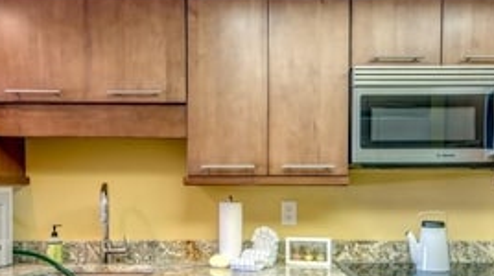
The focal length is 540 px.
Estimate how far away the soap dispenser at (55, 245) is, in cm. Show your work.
Opposite edges: (54, 223), (54, 261)
Physical size ≈ 18.6 cm
Size in pixels = 261 − 223 = 38 px
Distance = focal length × physical size / size in pixels = 540 × 18.6 / 38 = 264.3 cm
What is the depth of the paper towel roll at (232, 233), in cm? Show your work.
Opposite edges: (230, 197), (230, 260)
Physical size ≈ 29.8 cm
Size in pixels = 260 − 197 = 63 px
Distance = focal length × physical size / size in pixels = 540 × 29.8 / 63 = 255.4 cm
